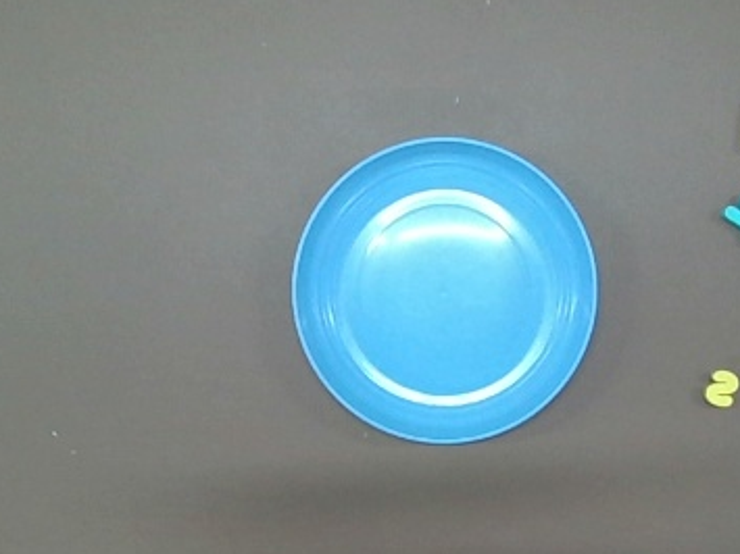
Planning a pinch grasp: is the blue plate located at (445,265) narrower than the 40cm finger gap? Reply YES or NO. YES
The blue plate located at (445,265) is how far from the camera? Around 21.2in
